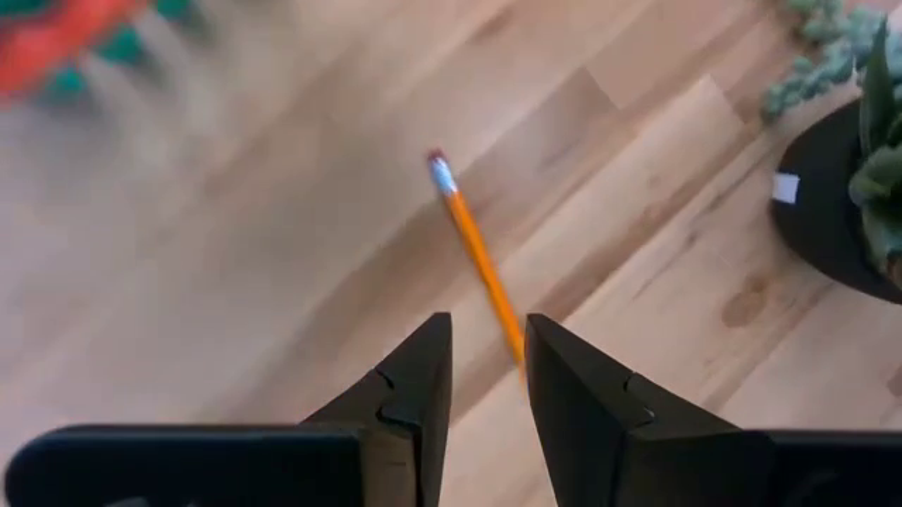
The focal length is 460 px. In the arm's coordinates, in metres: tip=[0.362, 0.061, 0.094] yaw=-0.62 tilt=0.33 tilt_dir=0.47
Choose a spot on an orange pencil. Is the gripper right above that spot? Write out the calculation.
Orange pencil: at (478, 257)
Going straight down, the gripper lands at: (439, 285)
Gap right in the picture ≈ 0.019 m
Gap up in the picture ≈ 0.013 m
Picture right, in the arm's axes = (cos(yaw), sin(yaw)) = (cos(-0.62), sin(-0.62)) = (0.814, -0.581)
Picture up, in the arm's axes = (-sin(yaw), cos(yaw)) = (0.581, 0.814)
Move = gap right * picture right + gap up * picture up = 0.019 * (0.814, -0.581) + 0.013 * (0.581, 0.814) = (0.023, 0.000) m
Target = tip + move = (0.362, 0.061) + (0.023, 0.000) = (0.385, 0.061) m
Distance to move = sqrt(0.023^2 + 0.000^2) = 0.023 m
Lined up (within 0.02 m)? 0.023 >= 0.02, so no
